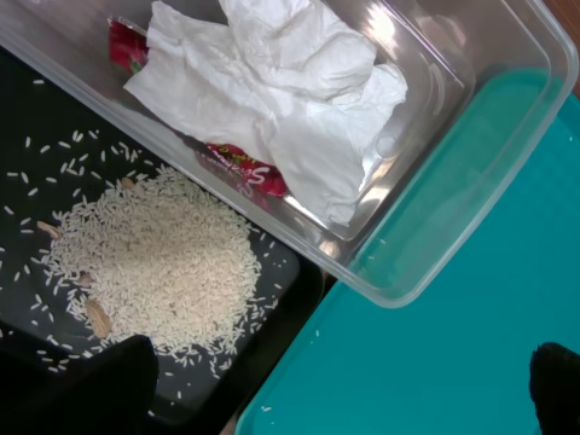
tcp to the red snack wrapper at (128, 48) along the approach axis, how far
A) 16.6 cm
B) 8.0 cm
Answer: A
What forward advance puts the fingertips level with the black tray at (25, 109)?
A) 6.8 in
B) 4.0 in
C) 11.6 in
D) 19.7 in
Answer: A
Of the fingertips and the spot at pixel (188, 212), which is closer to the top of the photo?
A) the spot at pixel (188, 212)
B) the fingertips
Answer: A
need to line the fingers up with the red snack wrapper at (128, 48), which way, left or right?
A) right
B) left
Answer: B
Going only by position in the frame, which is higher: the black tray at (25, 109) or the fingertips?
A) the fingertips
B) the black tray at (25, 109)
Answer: B
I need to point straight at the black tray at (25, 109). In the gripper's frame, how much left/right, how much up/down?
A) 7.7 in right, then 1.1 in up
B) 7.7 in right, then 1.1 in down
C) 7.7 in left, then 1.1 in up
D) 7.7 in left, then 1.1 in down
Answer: C
